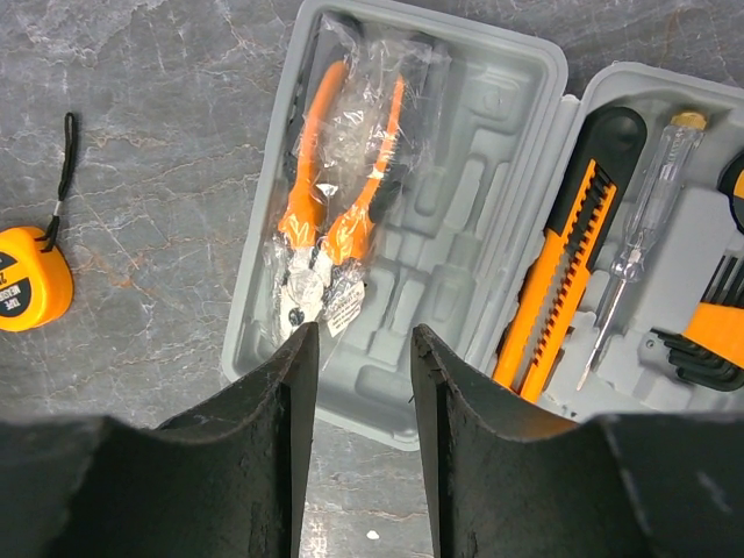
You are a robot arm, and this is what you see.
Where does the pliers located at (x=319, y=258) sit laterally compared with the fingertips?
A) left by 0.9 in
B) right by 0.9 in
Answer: A) left by 0.9 in
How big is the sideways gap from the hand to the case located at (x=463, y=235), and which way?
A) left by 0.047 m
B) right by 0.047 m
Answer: B) right by 0.047 m
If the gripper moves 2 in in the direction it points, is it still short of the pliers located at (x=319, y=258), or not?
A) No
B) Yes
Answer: B) Yes
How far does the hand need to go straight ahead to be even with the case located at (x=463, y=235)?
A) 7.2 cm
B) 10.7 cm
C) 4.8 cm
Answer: A) 7.2 cm
